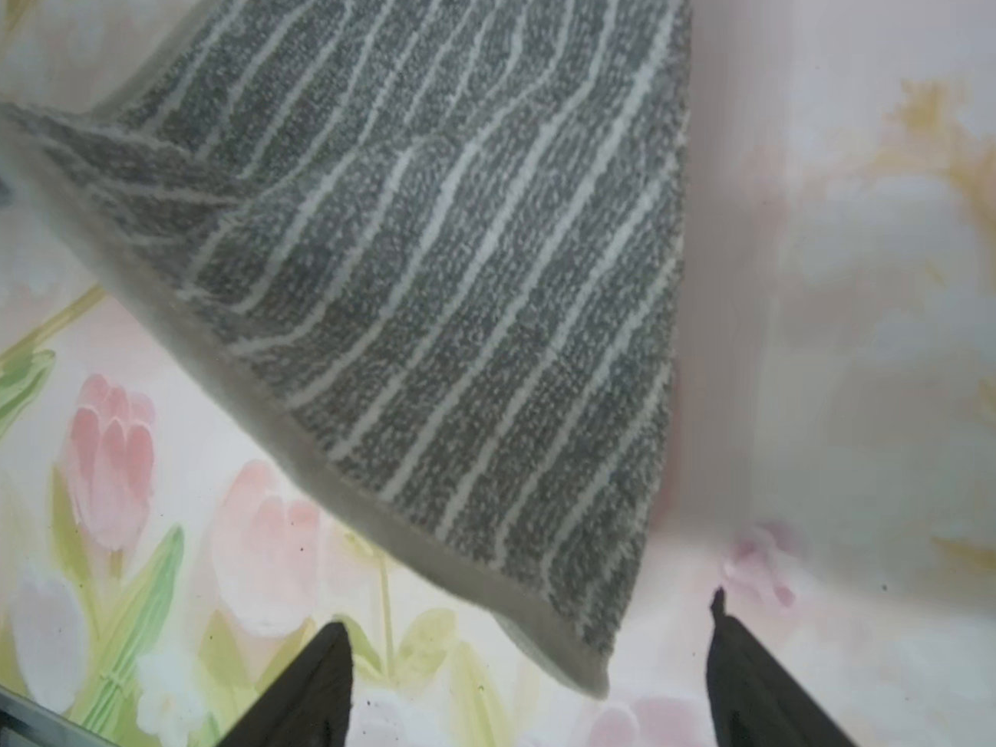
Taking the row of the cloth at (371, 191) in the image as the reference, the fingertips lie below it.
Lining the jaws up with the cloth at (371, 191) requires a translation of 49 mm left and 60 mm up.
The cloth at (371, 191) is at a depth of 160 mm.
